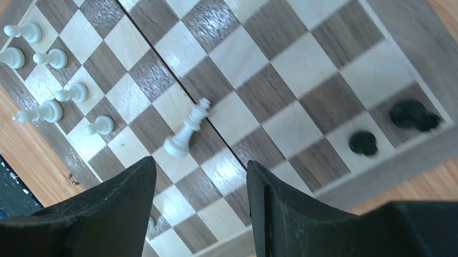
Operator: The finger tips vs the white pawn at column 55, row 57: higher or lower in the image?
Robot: Lower
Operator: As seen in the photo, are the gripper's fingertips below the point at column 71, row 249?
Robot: No
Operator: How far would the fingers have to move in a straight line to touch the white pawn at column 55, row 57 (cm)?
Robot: Roughly 15.4 cm
